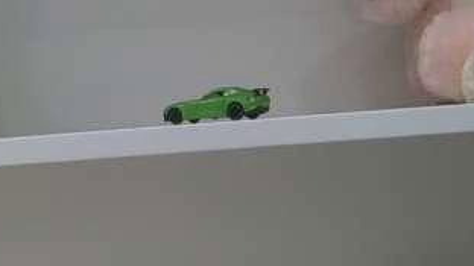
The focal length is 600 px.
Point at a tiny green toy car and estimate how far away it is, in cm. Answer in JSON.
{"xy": [230, 102], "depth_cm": 43.4}
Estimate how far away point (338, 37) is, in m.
0.61
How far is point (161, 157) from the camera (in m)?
0.63
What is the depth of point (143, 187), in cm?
63.9
